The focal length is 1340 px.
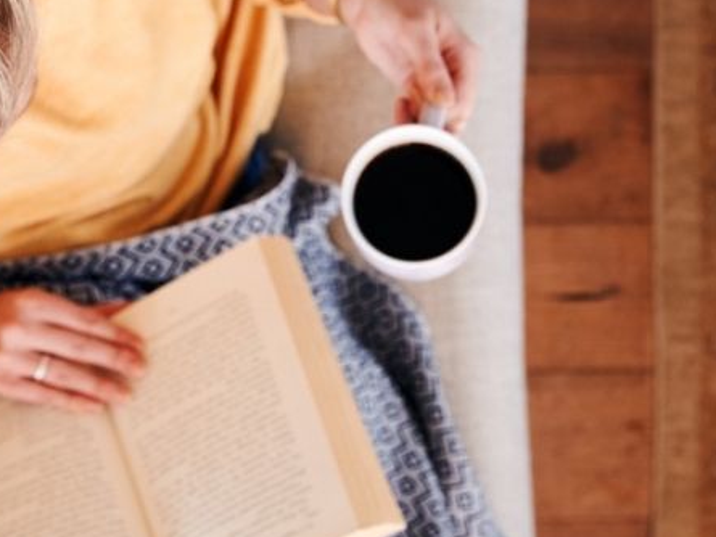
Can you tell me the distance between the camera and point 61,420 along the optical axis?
0.95 m

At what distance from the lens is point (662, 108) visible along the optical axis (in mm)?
1502

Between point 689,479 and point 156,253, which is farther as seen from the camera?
point 689,479

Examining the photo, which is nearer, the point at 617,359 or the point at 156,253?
the point at 156,253

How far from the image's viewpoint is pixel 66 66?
0.92 metres

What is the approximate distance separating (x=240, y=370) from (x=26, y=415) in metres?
0.16

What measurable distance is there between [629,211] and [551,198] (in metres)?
0.09

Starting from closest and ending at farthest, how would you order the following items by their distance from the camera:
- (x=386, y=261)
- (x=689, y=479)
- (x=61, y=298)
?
(x=386, y=261), (x=61, y=298), (x=689, y=479)

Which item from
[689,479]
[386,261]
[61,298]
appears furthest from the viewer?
[689,479]

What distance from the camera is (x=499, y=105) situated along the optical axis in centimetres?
112

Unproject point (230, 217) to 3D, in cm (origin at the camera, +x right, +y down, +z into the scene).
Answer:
(-10, -4, 102)

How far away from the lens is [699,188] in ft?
4.90

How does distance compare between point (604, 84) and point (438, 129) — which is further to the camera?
point (604, 84)

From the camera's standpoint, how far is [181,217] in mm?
1096

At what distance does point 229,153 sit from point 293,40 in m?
0.12

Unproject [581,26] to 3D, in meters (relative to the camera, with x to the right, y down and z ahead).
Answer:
(0.25, -0.28, 1.52)

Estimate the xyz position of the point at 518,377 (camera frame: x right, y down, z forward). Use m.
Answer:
(0.14, 0.09, 1.13)

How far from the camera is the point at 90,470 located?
937 millimetres

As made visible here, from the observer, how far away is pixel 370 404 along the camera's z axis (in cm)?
103

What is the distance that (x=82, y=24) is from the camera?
90 cm

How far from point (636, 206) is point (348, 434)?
713mm

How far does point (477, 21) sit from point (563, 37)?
0.43 m

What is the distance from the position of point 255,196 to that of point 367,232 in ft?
0.82
